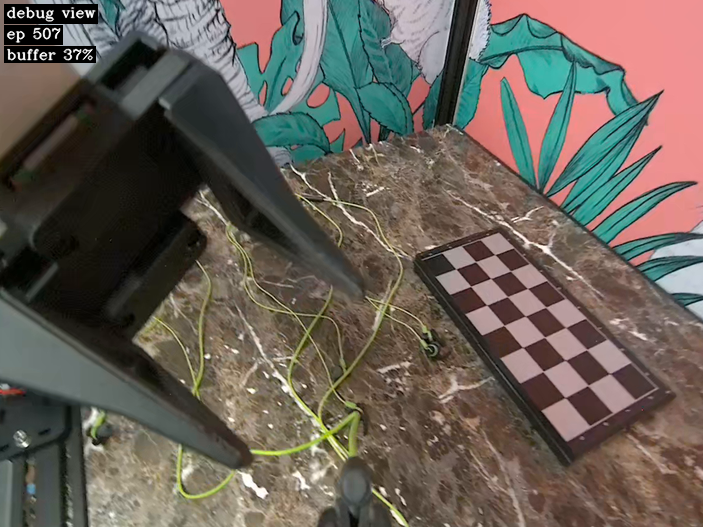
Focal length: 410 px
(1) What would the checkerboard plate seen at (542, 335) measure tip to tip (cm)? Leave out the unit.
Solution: 27.3
